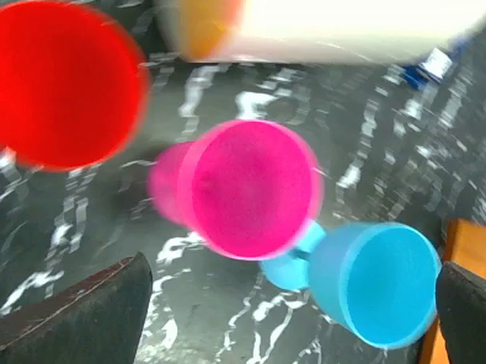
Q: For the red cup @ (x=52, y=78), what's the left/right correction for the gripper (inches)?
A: The lateral shift required before the jaws line up with the red cup @ (x=52, y=78) is 5.0 in left.
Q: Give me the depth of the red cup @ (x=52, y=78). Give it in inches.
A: Seen from the camera, the red cup @ (x=52, y=78) lies at a depth of 9.8 in.
